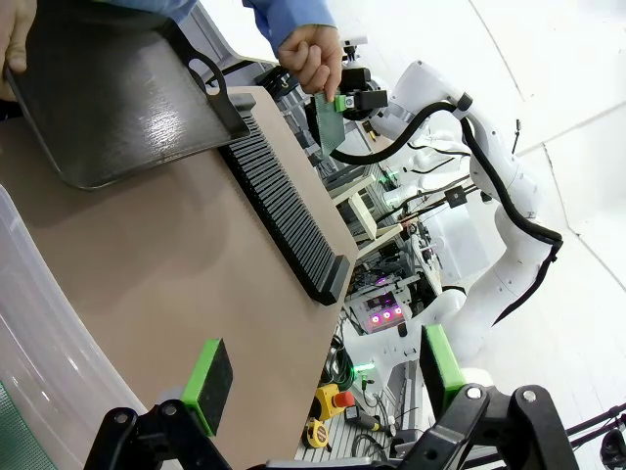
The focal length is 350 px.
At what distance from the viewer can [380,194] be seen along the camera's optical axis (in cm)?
244.7

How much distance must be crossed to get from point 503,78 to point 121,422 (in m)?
4.333

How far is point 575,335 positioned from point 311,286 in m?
3.137

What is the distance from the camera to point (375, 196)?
8.039ft

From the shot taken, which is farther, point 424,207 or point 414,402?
point 424,207

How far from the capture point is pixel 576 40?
2782mm

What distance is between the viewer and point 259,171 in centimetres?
72.3

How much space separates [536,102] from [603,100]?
98.1 cm

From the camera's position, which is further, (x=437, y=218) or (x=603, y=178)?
(x=603, y=178)

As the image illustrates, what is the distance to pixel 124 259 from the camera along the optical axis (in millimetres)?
376

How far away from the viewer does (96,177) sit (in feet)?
1.072

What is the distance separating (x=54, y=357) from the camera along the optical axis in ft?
0.823

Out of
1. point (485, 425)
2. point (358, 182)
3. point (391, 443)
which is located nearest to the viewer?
point (485, 425)

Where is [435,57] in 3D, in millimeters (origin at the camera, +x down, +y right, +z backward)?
(-2033, 1369, -3431)

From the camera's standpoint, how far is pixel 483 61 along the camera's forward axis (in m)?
3.294

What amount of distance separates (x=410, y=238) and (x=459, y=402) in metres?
2.590

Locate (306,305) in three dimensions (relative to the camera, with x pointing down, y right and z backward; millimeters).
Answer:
(131, -12, -700)

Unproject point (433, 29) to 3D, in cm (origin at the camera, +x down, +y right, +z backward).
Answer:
(-232.4, 133.9, -329.4)

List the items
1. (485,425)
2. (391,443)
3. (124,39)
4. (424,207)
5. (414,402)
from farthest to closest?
(424,207)
(414,402)
(391,443)
(124,39)
(485,425)

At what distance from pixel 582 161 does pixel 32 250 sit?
4.862 m

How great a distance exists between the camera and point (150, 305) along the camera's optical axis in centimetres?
38.3

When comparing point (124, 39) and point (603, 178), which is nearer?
point (124, 39)

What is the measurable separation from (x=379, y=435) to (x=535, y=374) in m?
2.379
